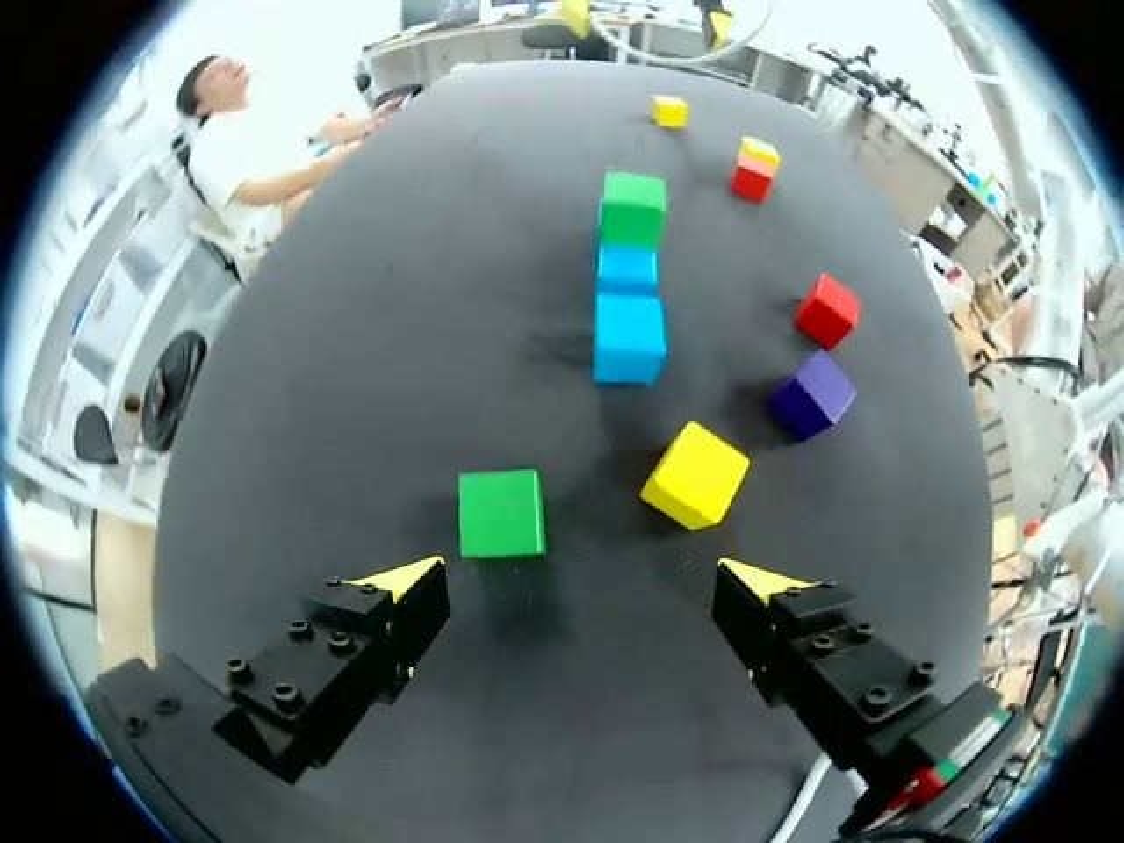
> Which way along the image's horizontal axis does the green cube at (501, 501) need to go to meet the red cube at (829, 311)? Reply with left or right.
right
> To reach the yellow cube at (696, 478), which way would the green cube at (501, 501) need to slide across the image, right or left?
right
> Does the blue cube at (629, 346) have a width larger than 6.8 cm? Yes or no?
No.
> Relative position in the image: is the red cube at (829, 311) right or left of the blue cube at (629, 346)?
right
